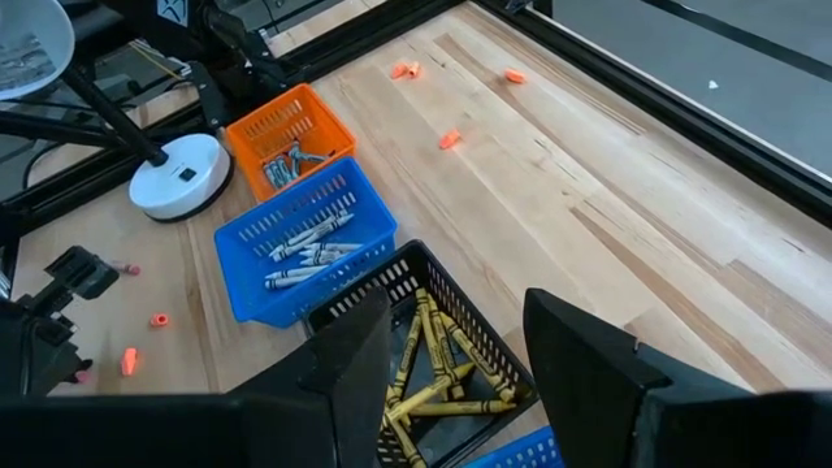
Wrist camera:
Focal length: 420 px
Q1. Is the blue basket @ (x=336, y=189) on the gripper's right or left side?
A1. From what I can see, left.

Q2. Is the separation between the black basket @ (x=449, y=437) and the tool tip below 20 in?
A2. Yes

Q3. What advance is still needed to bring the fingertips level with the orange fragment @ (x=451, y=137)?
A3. It's 39.0 cm.

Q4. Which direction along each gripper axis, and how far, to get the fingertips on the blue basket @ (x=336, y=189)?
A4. The fingertips will meet the blue basket @ (x=336, y=189) after a gripper-frame move of 10.1 cm to the left, 5.3 cm down and 32.4 cm forward.

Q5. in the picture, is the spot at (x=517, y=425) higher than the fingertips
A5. No.

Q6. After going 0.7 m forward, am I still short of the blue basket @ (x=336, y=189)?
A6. No

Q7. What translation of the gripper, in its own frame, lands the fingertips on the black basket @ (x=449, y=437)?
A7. Move 0.7 cm to the right, 19.2 cm down and 13.9 cm forward.

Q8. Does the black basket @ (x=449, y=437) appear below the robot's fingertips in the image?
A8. Yes.

